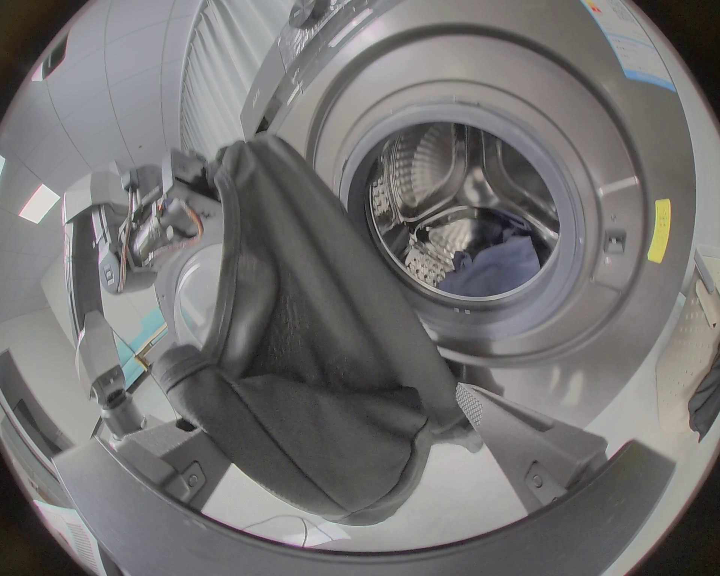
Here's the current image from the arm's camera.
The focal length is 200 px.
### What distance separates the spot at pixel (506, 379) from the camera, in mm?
267 mm

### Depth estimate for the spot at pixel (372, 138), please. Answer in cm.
18.3 cm

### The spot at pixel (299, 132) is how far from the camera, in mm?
229 mm

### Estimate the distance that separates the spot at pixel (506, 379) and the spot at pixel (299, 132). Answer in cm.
51.4 cm

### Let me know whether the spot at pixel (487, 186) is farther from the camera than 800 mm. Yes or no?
No

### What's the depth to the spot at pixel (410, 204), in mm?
533 mm

